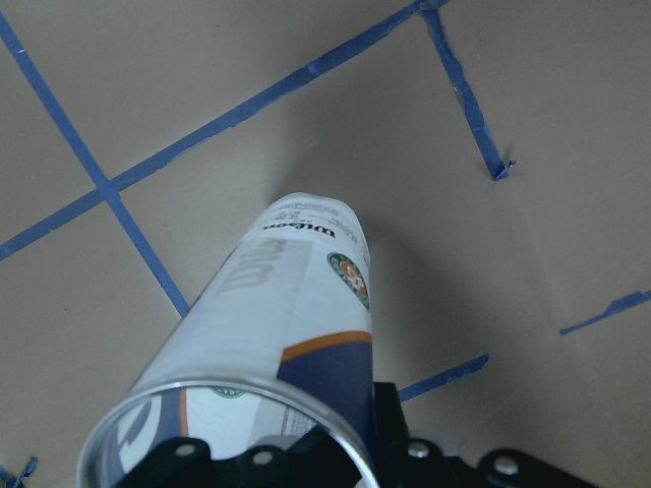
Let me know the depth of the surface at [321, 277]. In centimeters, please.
17.6
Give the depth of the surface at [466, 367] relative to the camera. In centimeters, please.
35.1
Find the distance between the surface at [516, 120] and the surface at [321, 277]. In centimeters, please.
19.4
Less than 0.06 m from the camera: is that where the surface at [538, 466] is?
no
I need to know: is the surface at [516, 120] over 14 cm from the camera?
yes
